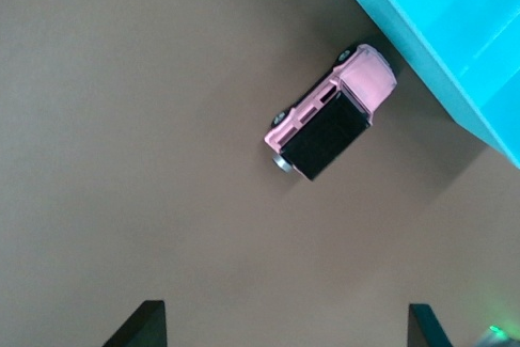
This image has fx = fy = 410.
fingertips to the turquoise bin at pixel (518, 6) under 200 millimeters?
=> no
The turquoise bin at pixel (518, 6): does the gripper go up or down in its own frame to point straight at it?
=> up
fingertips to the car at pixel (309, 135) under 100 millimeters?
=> no
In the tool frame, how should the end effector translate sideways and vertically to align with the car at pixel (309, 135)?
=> right by 6 millimeters, up by 60 millimeters
